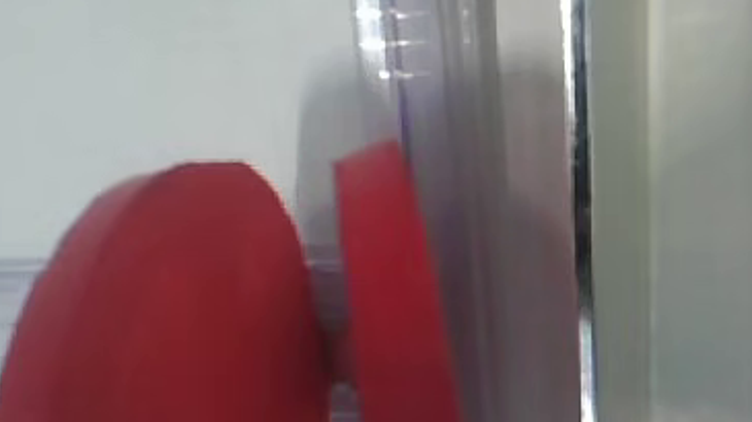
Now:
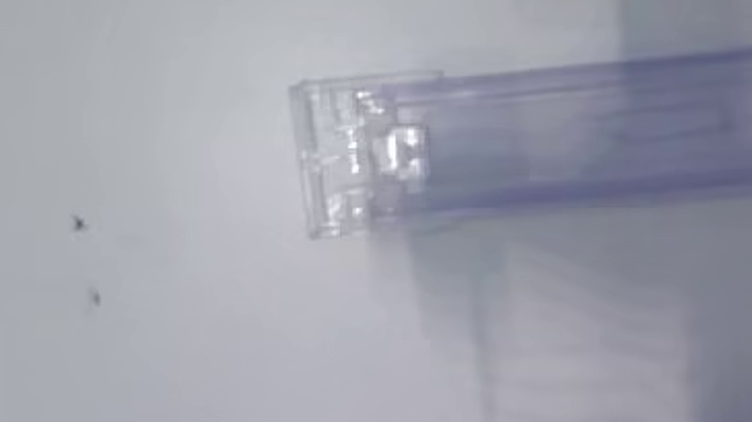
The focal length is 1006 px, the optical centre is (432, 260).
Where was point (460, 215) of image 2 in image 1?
out of view
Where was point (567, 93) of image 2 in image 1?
out of view
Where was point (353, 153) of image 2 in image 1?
out of view
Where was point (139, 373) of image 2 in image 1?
out of view
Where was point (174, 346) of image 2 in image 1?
out of view
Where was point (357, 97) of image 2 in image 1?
out of view
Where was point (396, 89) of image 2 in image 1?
out of view
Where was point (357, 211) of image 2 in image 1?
out of view
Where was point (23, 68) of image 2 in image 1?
out of view
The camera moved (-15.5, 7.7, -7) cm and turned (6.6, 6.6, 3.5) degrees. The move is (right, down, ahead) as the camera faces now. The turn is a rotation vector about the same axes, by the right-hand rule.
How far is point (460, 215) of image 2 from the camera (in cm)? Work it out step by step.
Same point in image 1: out of view, so can't triangulate
Depth by eye ≈ 25.6 cm
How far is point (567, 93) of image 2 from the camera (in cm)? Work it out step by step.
Same point in image 1: out of view, so can't triangulate
Depth by eye ≈ 24.7 cm
